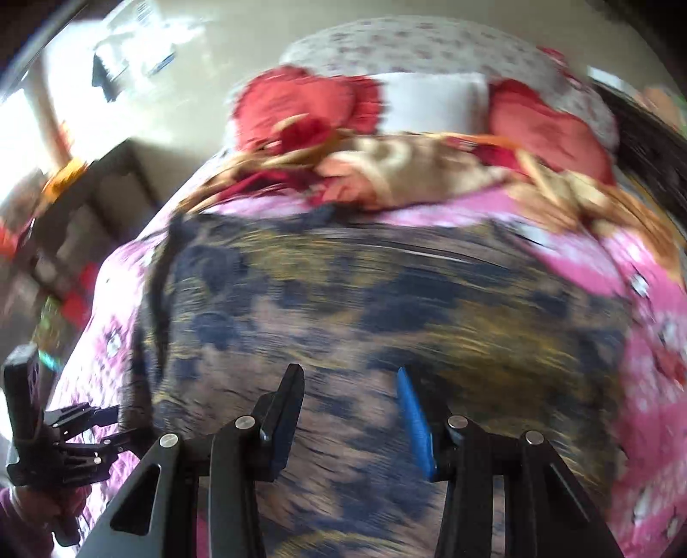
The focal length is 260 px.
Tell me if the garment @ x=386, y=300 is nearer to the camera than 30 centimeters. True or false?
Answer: true
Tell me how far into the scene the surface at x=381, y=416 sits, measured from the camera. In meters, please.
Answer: 0.143 meters.
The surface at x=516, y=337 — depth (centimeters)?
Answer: Approximately 14.6 centimeters.
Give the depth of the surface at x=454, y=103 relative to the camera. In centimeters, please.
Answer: It's about 45.0 centimeters away.
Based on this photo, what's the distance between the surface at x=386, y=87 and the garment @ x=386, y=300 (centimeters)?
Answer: Approximately 60.0 centimeters.
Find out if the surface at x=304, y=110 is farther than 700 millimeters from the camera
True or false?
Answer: false
